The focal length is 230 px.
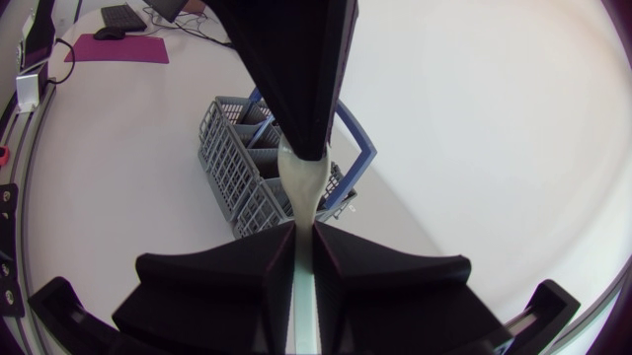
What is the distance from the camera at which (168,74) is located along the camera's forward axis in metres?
0.482

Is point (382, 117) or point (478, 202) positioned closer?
point (478, 202)

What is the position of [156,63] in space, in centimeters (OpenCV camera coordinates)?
(-42.8, -29.2, 48.5)

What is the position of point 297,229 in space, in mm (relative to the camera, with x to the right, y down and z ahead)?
(-4, 27, 93)

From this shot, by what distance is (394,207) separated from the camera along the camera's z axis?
64.1 centimetres

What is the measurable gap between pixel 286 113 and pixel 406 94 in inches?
27.23

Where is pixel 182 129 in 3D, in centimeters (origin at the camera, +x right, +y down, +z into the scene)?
(-24.2, -7.1, 38.5)

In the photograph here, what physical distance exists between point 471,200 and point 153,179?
78.8 cm

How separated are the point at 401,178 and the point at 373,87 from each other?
0.332 m

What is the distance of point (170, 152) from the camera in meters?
0.332

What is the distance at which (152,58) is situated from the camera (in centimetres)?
48.8

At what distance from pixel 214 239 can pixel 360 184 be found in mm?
443

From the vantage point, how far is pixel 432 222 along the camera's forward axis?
0.640 meters

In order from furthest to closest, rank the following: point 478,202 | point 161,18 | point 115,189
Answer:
1. point 161,18
2. point 478,202
3. point 115,189

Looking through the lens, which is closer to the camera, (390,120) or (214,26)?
(390,120)

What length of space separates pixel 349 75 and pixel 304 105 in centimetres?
78.1

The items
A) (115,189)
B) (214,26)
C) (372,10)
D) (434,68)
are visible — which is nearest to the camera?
(115,189)

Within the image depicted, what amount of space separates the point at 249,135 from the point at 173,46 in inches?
24.16

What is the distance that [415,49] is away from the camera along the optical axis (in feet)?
2.014

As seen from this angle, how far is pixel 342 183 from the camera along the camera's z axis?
0.248 m

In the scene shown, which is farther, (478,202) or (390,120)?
(390,120)

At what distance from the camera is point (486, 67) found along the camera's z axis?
469 mm

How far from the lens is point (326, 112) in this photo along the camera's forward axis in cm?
9.4
